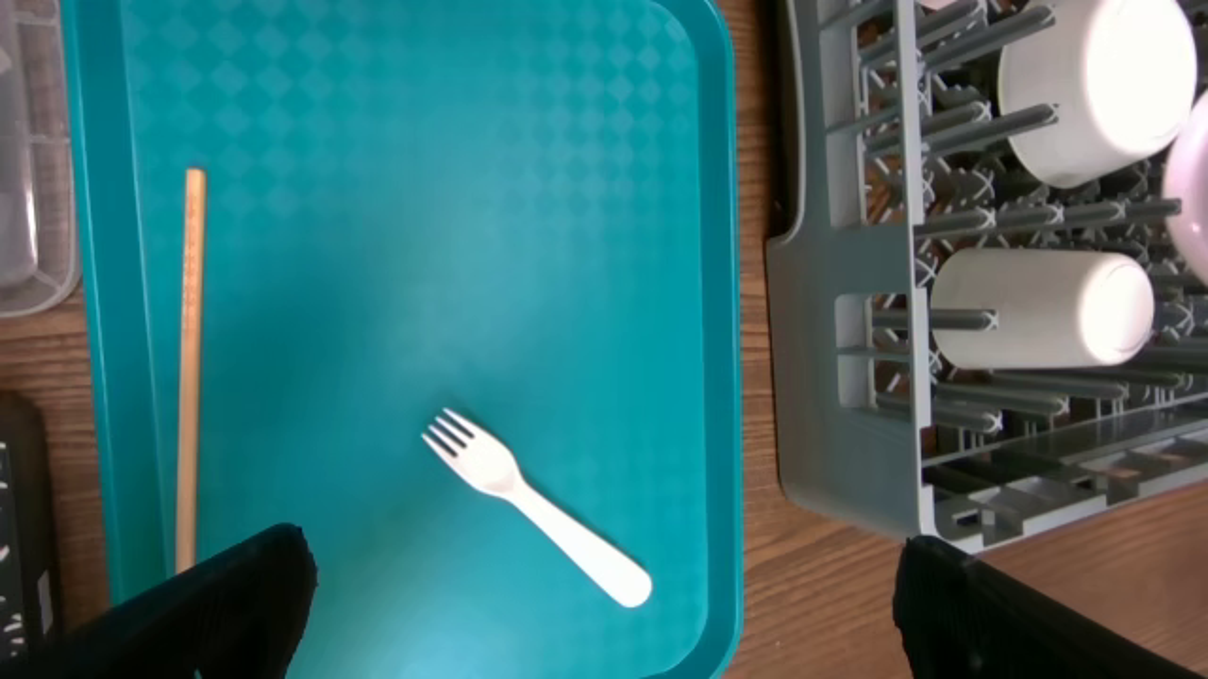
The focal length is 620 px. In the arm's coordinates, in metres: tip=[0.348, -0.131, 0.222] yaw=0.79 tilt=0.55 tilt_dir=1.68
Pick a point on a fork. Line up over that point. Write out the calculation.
Fork: at (463, 444)
Spot straight below the gripper: (441, 392)
Offset right in the image: about 0.010 m
Offset up in the image: about -0.026 m
Image right, in the arm's axes = (cos(yaw), sin(yaw)) = (cos(0.79), sin(0.79)) = (0.704, 0.710)
Image up, in the arm's axes = (-sin(yaw), cos(yaw)) = (-0.710, 0.704)
Move = offset right * image right + offset up * image up = 0.010 * (0.704, 0.710) + (-0.026) * (-0.710, 0.704) = (0.025, -0.011) m
New position = tip + move = (0.348, -0.131) + (0.025, -0.011) = (0.373, -0.142) m
Distance to move = sqrt(0.025^2 + (-0.011)^2) = 0.027 m
Lined up before the move (within 0.02 m)? 0.027 >= 0.02, so no
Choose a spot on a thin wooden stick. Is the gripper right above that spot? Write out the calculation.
Thin wooden stick: at (195, 180)
Spot straight below the gripper: (441, 392)
Offset right in the image: about -0.105 m
Offset up in the image: about 0.097 m
Image right, in the arm's axes = (cos(yaw), sin(yaw)) = (cos(0.79), sin(0.79)) = (0.704, 0.710)
Image up, in the arm's axes = (-sin(yaw), cos(yaw)) = (-0.710, 0.704)
Move = offset right * image right + offset up * image up = -0.105 * (0.704, 0.710) + 0.097 * (-0.710, 0.704) = (-0.143, -0.006) m
New position = tip + move = (0.348, -0.131) + (-0.143, -0.006) = (0.205, -0.137) m
Distance to move = sqrt((-0.143)^2 + (-0.006)^2) = 0.143 m
Lined up (within 0.02 m)? 0.143 >= 0.02, so no
